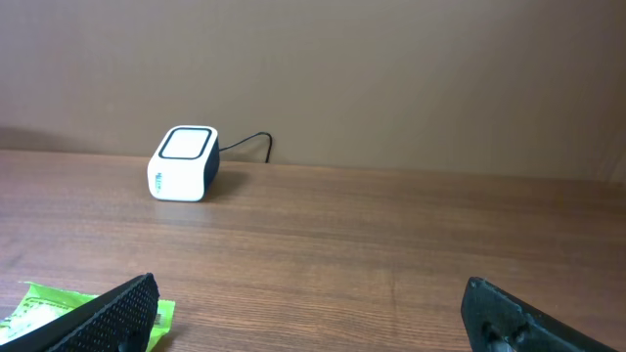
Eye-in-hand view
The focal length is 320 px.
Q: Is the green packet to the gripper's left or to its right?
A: left
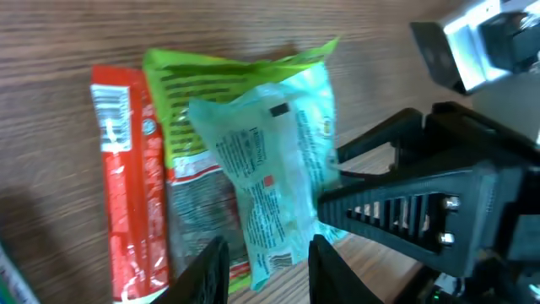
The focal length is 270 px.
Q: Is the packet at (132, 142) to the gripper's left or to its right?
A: left
